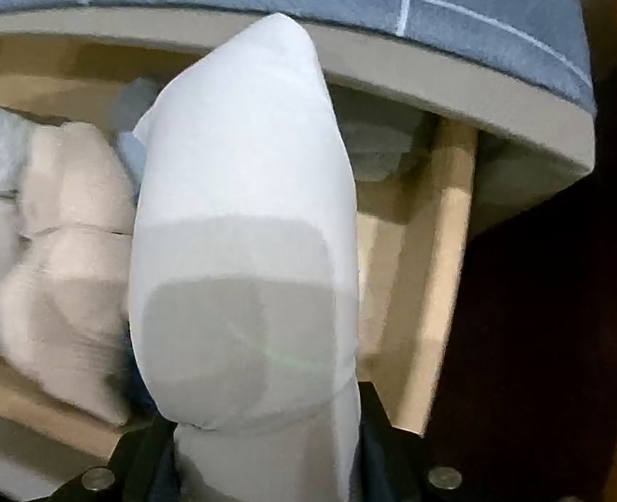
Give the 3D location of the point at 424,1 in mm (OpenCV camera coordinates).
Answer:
(53, -112, 174)

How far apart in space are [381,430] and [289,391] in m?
0.024

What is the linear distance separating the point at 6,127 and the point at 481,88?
29.4cm

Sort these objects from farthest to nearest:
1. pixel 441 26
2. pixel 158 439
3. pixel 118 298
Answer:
pixel 118 298 > pixel 441 26 > pixel 158 439

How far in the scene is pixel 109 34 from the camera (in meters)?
0.169

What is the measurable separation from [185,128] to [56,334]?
19.2cm

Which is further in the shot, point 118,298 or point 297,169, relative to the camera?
point 118,298

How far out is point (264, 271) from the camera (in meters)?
0.093

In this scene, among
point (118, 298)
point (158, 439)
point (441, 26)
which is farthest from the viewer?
point (118, 298)

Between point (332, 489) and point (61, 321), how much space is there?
20.6cm

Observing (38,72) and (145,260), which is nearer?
(145,260)

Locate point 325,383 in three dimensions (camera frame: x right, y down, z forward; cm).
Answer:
(0.4, 2.9, 9.4)

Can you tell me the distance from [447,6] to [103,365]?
10.17 inches

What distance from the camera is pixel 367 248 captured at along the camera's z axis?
29.2 centimetres

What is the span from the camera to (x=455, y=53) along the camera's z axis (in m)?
0.172

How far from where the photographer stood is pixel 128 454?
8.4 centimetres

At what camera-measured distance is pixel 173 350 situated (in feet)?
0.305

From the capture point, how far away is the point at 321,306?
0.097 metres

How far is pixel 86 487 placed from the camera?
0.069 meters

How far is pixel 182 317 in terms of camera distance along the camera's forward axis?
3.67 inches

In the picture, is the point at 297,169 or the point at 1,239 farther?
the point at 1,239

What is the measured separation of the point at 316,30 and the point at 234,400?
0.149 meters

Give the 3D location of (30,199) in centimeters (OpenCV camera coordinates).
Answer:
(-17.8, -3.6, 24.7)
